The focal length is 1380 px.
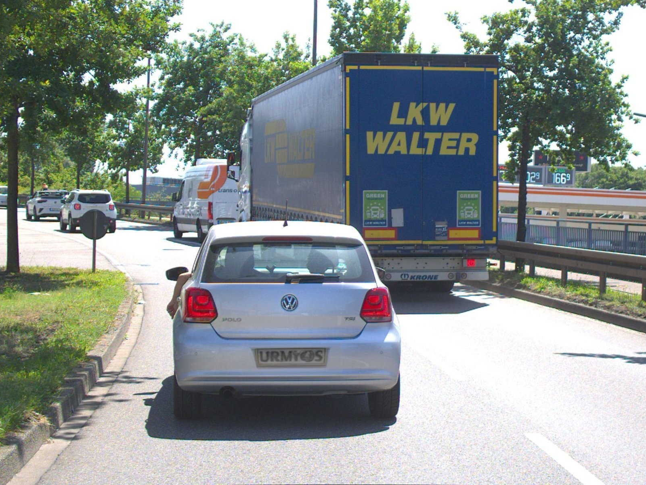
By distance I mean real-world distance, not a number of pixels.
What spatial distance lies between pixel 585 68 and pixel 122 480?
20.7 meters

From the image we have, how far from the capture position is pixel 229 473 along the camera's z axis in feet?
26.6

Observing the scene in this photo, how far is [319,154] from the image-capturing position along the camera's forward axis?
25693 mm

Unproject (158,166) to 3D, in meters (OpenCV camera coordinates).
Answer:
(-8.41, -3.86, 70.94)

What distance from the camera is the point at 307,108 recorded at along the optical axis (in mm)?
27597

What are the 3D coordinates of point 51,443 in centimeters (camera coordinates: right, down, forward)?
(-175, 129, 896)

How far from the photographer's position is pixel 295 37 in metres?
50.1

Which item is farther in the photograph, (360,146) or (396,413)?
(360,146)

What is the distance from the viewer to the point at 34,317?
17.4 m

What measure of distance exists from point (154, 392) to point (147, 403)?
66cm

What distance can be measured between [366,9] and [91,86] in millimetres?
15698

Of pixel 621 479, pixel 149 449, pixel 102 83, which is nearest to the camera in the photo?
pixel 621 479

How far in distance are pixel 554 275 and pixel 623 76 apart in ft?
14.3

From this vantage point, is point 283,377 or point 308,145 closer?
point 283,377

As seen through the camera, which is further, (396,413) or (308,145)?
(308,145)

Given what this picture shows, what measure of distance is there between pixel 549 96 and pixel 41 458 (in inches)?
812

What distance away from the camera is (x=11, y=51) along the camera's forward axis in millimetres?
15749

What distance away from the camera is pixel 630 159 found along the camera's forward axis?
2903cm

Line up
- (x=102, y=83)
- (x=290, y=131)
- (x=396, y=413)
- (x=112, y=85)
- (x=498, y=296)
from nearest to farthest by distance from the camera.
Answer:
(x=396, y=413), (x=498, y=296), (x=112, y=85), (x=102, y=83), (x=290, y=131)

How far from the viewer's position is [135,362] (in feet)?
45.6

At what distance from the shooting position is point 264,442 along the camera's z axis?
9.23 metres

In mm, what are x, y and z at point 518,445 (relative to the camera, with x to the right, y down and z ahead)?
(1296, 1334, 9149)

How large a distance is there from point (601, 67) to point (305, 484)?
67.4 ft
